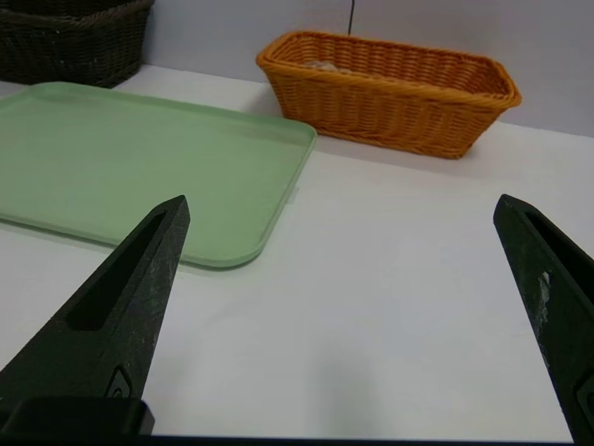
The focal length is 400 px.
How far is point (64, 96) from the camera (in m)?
0.511
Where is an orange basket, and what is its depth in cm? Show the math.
Pixel: (401, 108)
Opposite edges: (267, 78), (501, 112)
Size in pixels = sqrt((501 - 267)^2 + (112 - 78)^2) = 236 px
Actual size ≈ 25.2 cm
Depth = focal length * actual size / size in pixels = 400 * 25.2 / 236 = 42.7 cm
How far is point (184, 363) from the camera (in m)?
0.231
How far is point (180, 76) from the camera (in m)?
0.641
